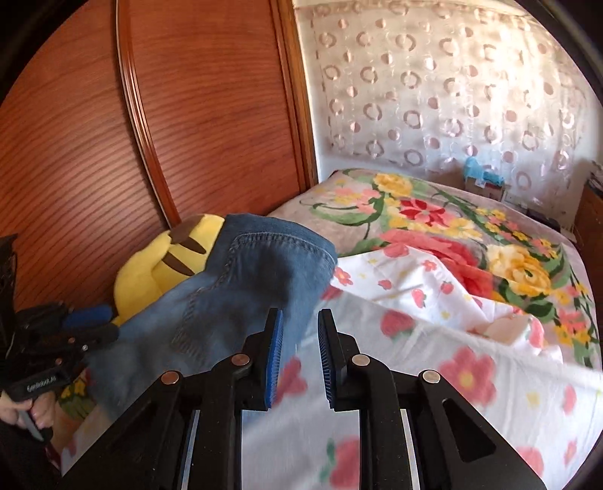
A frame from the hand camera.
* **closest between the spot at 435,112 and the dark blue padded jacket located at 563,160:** not in the image
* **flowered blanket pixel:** 433,226
